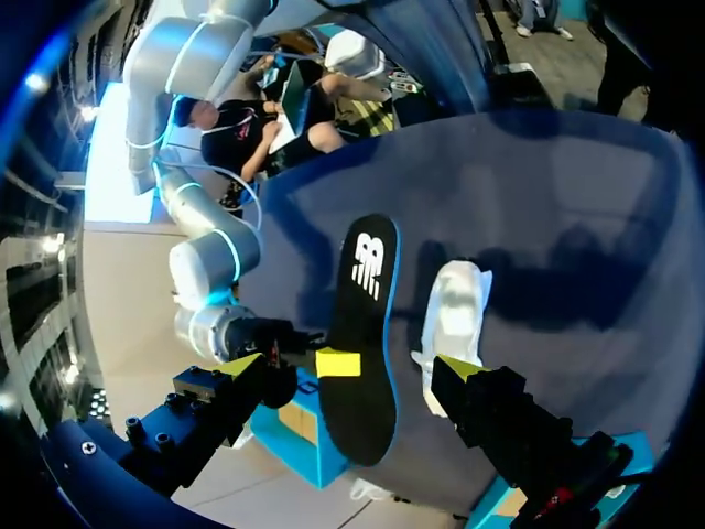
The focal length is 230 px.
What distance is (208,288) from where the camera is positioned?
0.32 meters

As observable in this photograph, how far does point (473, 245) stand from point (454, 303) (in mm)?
126

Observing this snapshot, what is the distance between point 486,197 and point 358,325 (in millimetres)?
337

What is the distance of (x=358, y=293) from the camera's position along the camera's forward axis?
0.21 metres

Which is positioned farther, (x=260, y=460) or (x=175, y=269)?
(x=260, y=460)

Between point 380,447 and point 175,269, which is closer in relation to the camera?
point 380,447

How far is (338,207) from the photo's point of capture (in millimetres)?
583

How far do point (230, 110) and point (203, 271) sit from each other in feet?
4.16

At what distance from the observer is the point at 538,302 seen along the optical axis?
298 millimetres

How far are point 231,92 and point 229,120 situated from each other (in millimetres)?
814

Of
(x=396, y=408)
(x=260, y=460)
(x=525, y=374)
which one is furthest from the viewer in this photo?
(x=260, y=460)

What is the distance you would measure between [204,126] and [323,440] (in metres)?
1.48

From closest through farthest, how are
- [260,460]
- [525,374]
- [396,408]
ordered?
[396,408]
[525,374]
[260,460]

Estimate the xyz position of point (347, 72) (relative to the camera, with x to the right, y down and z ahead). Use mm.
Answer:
(-19, -1346, 1164)

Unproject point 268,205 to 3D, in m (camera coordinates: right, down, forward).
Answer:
(-0.304, -0.238, 0.803)

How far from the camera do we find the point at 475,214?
0.37 meters

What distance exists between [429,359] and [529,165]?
1.257 ft

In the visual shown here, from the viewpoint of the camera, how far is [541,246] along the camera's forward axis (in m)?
0.29

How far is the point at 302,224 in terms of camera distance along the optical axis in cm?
67.1

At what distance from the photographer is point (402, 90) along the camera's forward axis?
0.89 meters

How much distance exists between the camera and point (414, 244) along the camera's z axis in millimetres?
453

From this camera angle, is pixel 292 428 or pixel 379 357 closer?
pixel 379 357

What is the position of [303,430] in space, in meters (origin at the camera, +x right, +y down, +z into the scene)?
(-0.162, 0.556, 0.658)
